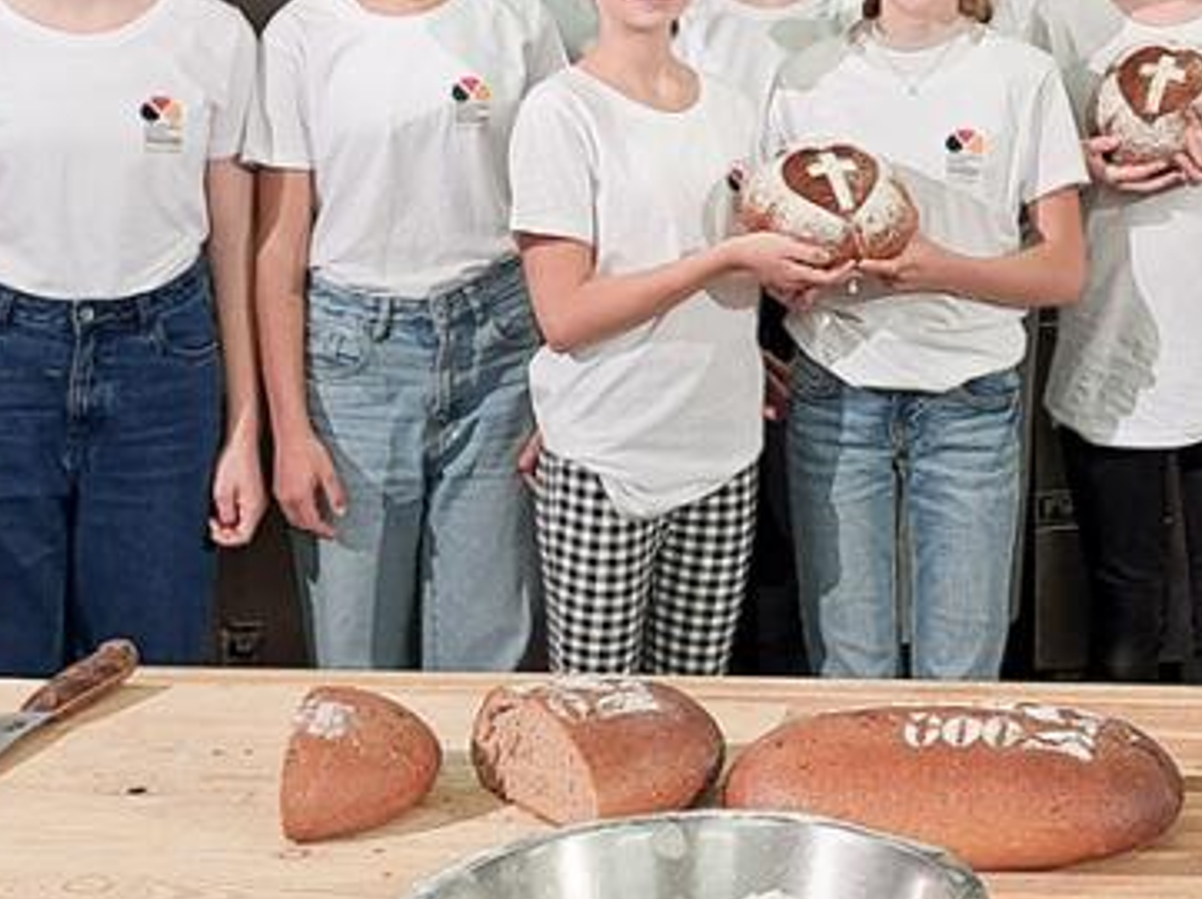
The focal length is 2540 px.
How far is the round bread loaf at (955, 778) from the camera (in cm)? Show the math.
Endpoints: (721, 786), (1187, 786)
Physical size ≈ 27.9 cm
Size in the image = 1187 − 721 = 466 px
Distance from the camera = focal length × physical size / size in the image = 2540 × 27.9 / 466 = 152.1 cm
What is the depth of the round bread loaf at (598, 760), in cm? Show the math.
Endpoints: (470, 751), (726, 751)
Physical size ≈ 16.0 cm
Size in the image = 726 − 470 = 256 px
Distance from the camera = focal length × physical size / size in the image = 2540 × 16.0 / 256 = 158.8 cm
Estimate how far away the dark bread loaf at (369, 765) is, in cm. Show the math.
Endpoints: (279, 765), (442, 765)
Physical size ≈ 10.1 cm
Size in the image = 442 − 279 = 163 px
Distance from the camera = focal length × physical size / size in the image = 2540 × 10.1 / 163 = 157.4 cm
